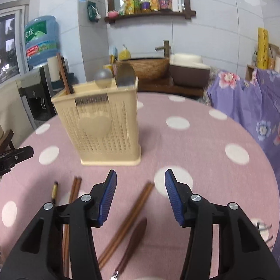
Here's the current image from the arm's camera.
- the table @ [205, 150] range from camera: 28 centimeters
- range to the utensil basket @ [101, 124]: 20 centimeters
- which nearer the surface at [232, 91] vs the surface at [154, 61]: The surface at [232, 91]
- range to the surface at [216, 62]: 84 centimeters
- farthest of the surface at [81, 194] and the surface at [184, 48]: The surface at [184, 48]
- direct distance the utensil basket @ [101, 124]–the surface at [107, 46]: 117 centimeters
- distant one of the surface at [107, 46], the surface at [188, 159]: The surface at [107, 46]
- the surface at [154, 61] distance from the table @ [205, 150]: 62 centimeters
